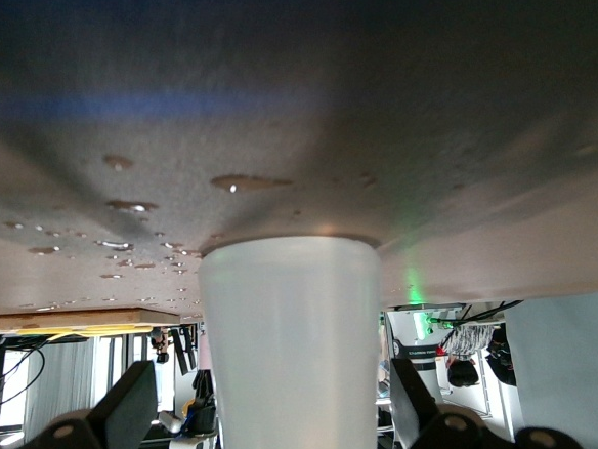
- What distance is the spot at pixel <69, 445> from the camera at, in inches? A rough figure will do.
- The depth is 4in.
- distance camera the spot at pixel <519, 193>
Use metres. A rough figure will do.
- About 0.09m.
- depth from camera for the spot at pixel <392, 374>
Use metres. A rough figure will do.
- It's roughly 0.14m from the lens.
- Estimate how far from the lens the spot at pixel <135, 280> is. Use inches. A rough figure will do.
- Somewhere near 8in.
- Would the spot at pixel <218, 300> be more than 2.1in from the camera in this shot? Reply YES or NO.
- YES
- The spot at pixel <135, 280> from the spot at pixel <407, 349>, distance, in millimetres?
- My estimate is 1083mm.
